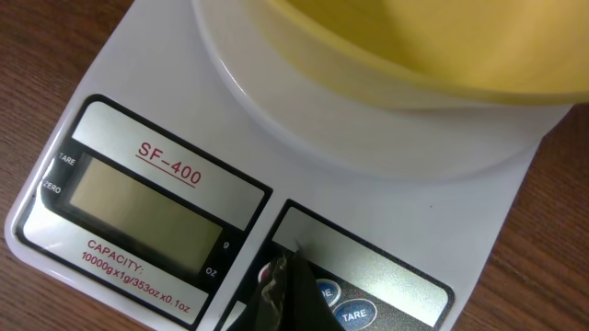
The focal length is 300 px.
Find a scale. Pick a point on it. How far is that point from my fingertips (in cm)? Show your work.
Where the fingertips would meet: pixel (291, 271), depth ≈ 9.5 cm
Scale: pixel (205, 166), depth ≈ 9.9 cm
Ahead = object depth - fingertip depth = 9.9 - 9.5 = 0.4 cm
Right of the fingertips ≈ -2.9 cm
Down from the fingertips ≈ -3.3 cm
Total distance = sqrt(ahead^2 + right^2 + down^2) = sqrt(0.4^2 + (-2.9)^2 + (-3.3)^2) = 4.4 cm
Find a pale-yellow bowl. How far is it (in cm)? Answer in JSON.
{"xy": [409, 54], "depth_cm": 8.7}
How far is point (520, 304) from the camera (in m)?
0.128
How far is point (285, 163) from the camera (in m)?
0.100
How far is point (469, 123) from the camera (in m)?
0.091
